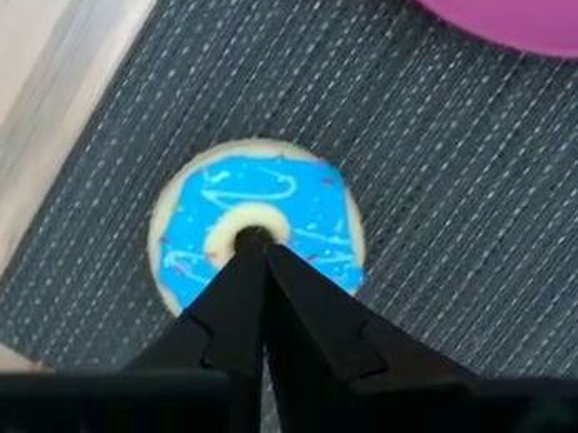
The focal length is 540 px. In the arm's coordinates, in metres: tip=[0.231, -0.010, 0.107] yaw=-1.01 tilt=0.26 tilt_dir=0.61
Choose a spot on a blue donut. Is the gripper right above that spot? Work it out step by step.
Blue donut: at (254, 222)
Spot straight below the gripper: (249, 209)
Offset right in the image: about 0.002 m
Offset up in the image: about -0.005 m
Image right, in the arm's axes = (cos(yaw), sin(yaw)) = (cos(-1.01), sin(-1.01)) = (0.532, -0.847)
Image up, in the arm's axes = (-sin(yaw), cos(yaw)) = (0.847, 0.532)
Move = offset right * image right + offset up * image up = 0.002 * (0.532, -0.847) + (-0.005) * (0.847, 0.532) = (-0.003, -0.004) m
Goal = tip + move = (0.231, -0.010) + (-0.003, -0.004) = (0.228, -0.014) m
Distance to move = sqrt((-0.003)^2 + (-0.004)^2) = 0.005 m
Lined up (within 0.02 m)? 0.005 < 0.02, so yes
